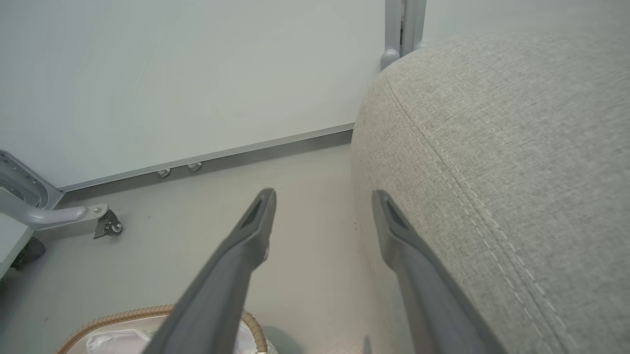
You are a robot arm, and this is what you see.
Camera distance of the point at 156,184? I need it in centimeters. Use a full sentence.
Relative to the camera, the point at 156,184 sits at a depth of 70.9 cm.
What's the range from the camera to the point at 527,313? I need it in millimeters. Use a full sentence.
The point at 527,313 sits 96 mm from the camera.
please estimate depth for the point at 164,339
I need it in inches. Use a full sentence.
The distance between the lens and the point at 164,339 is 2.1 in.
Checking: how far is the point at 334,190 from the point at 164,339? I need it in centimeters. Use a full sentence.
The point at 164,339 lies at a distance from the point at 334,190 of about 52.0 cm.
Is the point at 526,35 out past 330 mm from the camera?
No.
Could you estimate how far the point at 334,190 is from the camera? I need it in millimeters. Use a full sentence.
Looking through the camera, the point at 334,190 is about 566 mm away.
